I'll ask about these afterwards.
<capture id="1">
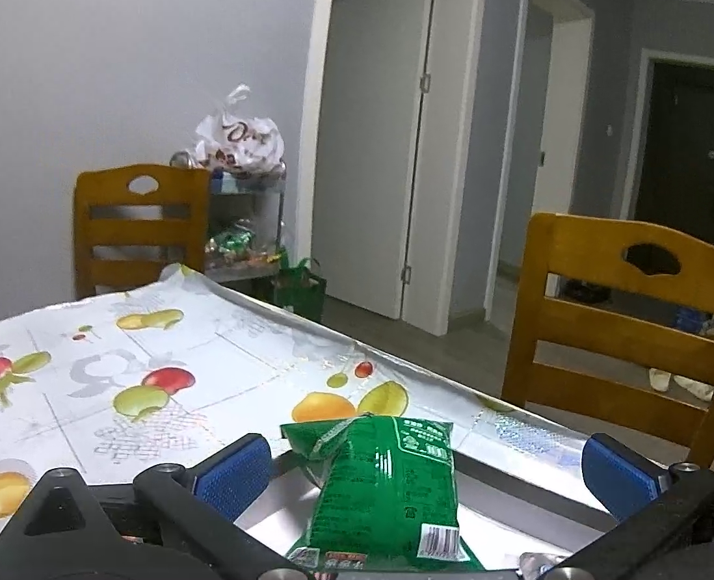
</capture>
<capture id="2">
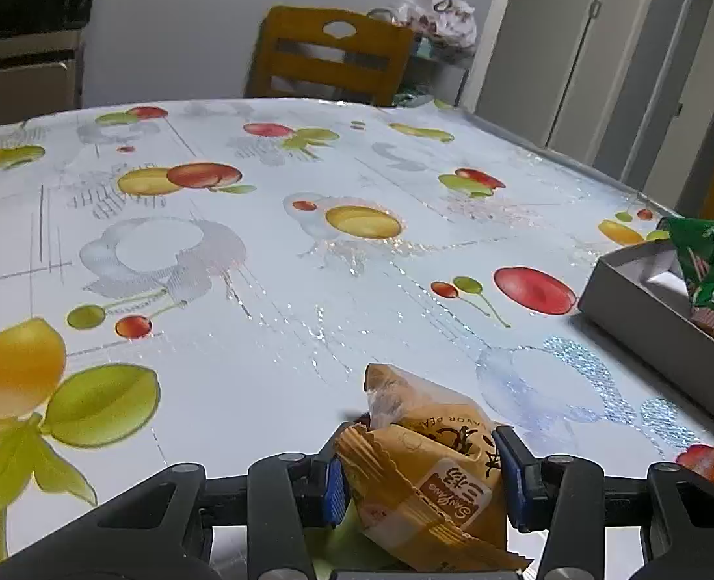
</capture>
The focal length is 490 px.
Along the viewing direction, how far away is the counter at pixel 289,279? 0.26 metres
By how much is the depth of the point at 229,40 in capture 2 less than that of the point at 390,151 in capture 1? 1.29 metres
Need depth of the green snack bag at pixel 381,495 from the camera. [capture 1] 0.21 metres
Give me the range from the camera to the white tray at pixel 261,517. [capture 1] 0.27 metres
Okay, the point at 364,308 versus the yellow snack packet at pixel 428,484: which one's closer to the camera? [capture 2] The yellow snack packet at pixel 428,484
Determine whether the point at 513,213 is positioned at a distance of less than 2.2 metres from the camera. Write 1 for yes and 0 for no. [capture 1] 0
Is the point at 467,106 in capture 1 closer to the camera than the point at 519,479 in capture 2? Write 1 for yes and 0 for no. 0
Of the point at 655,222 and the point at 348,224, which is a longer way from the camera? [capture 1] The point at 655,222
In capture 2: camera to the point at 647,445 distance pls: 0.19 metres
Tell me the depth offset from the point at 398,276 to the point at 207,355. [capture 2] -0.08 metres
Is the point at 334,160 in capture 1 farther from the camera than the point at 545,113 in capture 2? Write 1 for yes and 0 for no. 1
